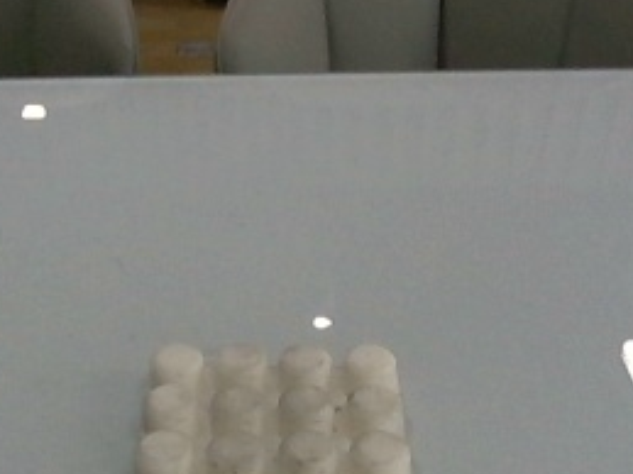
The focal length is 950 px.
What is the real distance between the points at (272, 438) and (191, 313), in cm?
15.2
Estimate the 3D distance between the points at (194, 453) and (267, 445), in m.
0.033
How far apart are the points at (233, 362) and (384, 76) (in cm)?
60.8
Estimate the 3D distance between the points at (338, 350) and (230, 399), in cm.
6.2
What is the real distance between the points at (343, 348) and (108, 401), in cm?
12.6
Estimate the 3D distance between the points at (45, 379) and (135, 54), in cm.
50.0
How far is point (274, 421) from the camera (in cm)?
44.9
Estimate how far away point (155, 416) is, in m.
0.456
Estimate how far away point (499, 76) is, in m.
0.952
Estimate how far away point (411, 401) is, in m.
0.466
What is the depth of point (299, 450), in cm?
42.3
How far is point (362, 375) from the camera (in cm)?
46.6
